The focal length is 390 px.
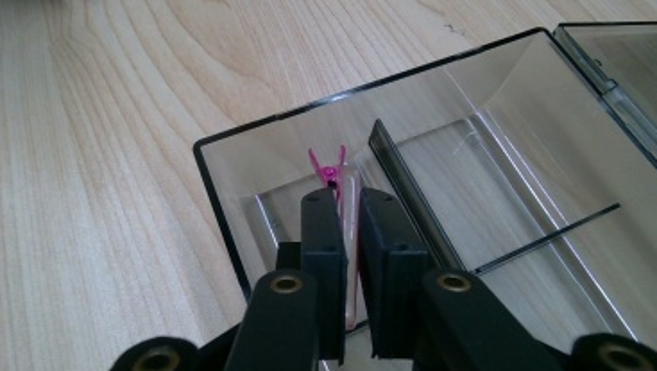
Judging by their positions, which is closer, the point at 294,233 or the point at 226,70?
the point at 294,233

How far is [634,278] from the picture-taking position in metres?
0.147

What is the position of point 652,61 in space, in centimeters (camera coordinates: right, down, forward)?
(15.1, -5.8, 18.8)

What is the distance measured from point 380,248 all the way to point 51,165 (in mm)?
143

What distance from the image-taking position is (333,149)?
14.5 centimetres

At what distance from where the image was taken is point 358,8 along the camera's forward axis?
19.7 centimetres

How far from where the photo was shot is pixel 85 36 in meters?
0.178

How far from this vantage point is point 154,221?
144 millimetres

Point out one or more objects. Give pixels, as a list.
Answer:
- clear box (231,201)
- pink peg (333,176)

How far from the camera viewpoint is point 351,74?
7.06 inches

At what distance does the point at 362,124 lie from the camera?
137mm

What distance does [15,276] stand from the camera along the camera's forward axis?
132mm

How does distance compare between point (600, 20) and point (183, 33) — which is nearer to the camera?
point (183, 33)

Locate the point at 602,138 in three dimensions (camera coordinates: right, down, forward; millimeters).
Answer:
(94, -16, 137)

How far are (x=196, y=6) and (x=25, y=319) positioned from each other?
0.153 metres

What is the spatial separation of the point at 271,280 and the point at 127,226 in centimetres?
9.6

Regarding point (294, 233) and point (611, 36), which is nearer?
point (294, 233)

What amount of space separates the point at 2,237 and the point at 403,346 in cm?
14.9
